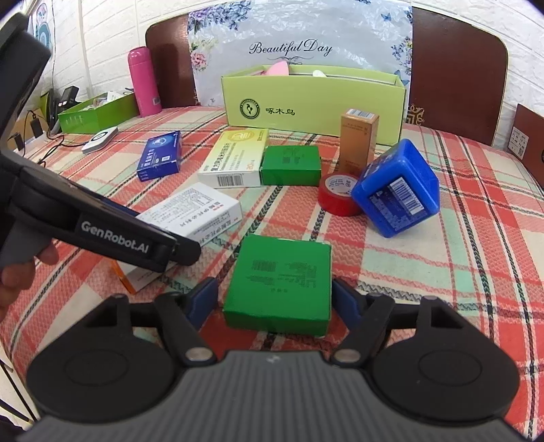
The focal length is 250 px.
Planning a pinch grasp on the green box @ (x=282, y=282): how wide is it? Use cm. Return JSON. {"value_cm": 5.3}
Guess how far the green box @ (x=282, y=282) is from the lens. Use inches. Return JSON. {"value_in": 5.1}
